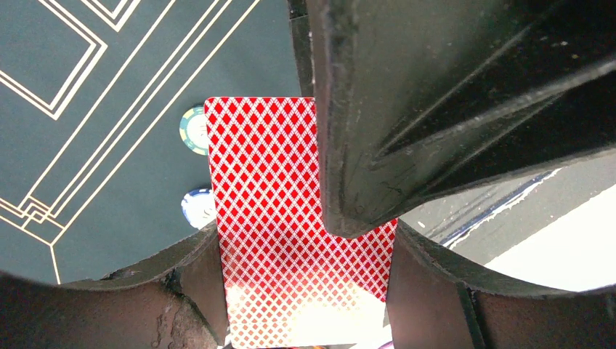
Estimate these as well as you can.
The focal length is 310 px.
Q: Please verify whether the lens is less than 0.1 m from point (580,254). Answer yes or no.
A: No.
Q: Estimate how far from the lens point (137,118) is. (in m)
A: 0.249 m.
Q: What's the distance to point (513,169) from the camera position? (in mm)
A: 69 mm.
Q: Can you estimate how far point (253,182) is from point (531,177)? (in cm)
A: 28.8 cm.
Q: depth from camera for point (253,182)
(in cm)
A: 10.2 cm.
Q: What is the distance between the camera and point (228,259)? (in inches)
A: 4.3 in.
